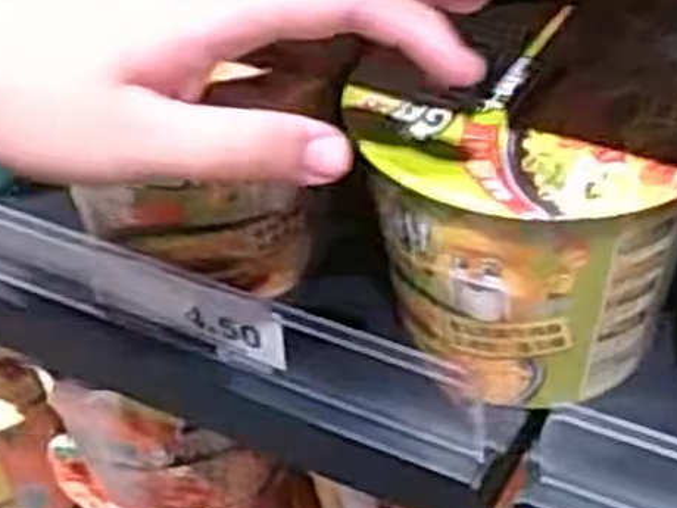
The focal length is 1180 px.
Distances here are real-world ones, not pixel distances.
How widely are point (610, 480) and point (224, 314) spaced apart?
15.6cm

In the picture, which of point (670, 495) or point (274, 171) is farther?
point (670, 495)

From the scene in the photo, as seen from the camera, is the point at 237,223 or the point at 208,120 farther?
the point at 237,223

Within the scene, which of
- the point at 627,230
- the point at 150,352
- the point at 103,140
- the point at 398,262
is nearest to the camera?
the point at 103,140

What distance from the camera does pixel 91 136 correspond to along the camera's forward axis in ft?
1.091

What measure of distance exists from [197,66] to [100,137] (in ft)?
0.110

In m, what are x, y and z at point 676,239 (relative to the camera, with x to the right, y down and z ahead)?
(0.115, -0.005, 0.395)

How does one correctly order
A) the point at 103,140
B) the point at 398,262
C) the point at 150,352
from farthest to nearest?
the point at 150,352 → the point at 398,262 → the point at 103,140

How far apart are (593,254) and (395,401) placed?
106 millimetres

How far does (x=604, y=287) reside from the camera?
393 mm

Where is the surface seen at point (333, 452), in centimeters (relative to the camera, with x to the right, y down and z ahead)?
(-0.2, 7.5, 45.0)

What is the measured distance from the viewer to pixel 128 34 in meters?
0.328

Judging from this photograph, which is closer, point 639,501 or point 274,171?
point 274,171

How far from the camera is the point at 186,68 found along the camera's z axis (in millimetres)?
336

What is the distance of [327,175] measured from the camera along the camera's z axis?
0.347 meters

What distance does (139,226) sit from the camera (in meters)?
0.465

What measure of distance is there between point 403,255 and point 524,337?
51 mm

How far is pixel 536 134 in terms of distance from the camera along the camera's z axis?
39.3cm

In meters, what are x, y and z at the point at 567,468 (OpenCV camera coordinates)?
(0.081, 0.076, 0.419)

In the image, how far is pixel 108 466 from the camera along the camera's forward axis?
1.927ft

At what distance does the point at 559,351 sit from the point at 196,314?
0.143 metres

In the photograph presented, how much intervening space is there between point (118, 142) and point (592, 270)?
0.158m

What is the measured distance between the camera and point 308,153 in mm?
343
